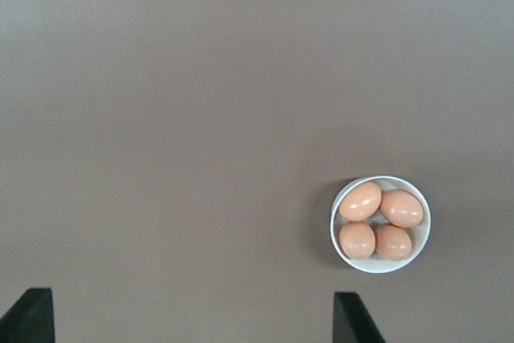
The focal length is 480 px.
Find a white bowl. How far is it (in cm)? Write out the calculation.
Location: (371, 264)
Edges: (330, 224), (429, 224)
Size in pixels = 429 - 330 = 99 px
Physical size ≈ 12.2 cm
Depth = focal length * physical size / size in pixels = 480 * 12.2 / 99 = 59.2 cm
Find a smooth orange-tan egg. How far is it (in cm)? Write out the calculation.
Location: (355, 236)
Edges: (340, 240), (375, 240)
Size in pixels = 375 - 340 = 35 px
Physical size ≈ 4.2 cm
Depth = focal length * physical size / size in pixels = 480 * 4.2 / 35 = 57.6 cm
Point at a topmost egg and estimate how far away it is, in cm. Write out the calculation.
Location: (362, 201)
Edges: (345, 218), (377, 186)
Size in pixels = sqrt((377 - 345)^2 + (218 - 186)^2) = 45 px
Physical size ≈ 5.4 cm
Depth = focal length * physical size / size in pixels = 480 * 5.4 / 45 = 57.6 cm
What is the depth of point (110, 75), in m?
0.574
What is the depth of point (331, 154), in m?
0.594
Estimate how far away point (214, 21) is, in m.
0.568
